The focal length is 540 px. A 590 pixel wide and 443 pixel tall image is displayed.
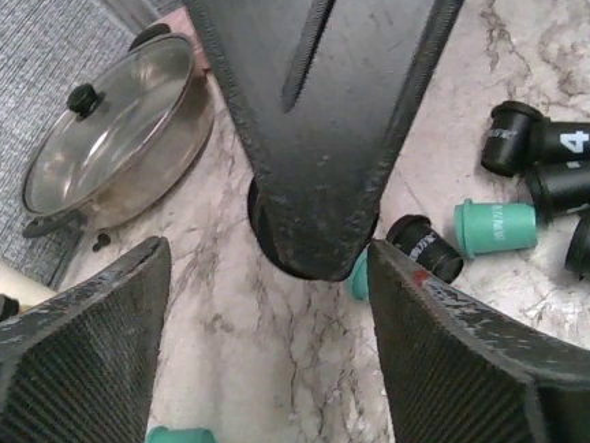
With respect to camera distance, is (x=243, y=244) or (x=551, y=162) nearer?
(x=551, y=162)

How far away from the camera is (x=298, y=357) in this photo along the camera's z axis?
0.365m

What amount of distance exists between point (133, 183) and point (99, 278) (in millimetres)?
454

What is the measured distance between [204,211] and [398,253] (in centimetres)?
42.6

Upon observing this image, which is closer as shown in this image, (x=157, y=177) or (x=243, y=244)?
(x=243, y=244)

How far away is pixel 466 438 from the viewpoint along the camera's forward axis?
73 mm

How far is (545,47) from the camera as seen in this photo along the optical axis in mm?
404

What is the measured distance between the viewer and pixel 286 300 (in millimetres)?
402

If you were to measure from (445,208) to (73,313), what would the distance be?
31.4cm

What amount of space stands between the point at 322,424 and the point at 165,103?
48.2 centimetres

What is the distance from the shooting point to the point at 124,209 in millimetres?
565

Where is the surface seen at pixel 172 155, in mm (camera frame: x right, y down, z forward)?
(-128, -70, 554)

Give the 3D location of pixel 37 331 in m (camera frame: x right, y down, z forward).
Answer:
(-0.040, 0.017, 0.083)

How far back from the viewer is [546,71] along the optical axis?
1.280 feet

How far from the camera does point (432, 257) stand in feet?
1.074

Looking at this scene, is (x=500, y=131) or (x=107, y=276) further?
(x=500, y=131)

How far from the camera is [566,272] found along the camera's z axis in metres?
0.302

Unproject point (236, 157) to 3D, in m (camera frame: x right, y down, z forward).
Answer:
(-0.061, -0.067, 0.558)

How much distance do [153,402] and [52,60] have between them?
1.761 feet

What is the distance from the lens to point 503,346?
0.079 meters

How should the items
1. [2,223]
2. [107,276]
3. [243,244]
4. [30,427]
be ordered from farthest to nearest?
1. [2,223]
2. [243,244]
3. [107,276]
4. [30,427]

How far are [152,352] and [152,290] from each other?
0.015m

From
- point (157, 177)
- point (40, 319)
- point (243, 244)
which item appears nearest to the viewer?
point (40, 319)
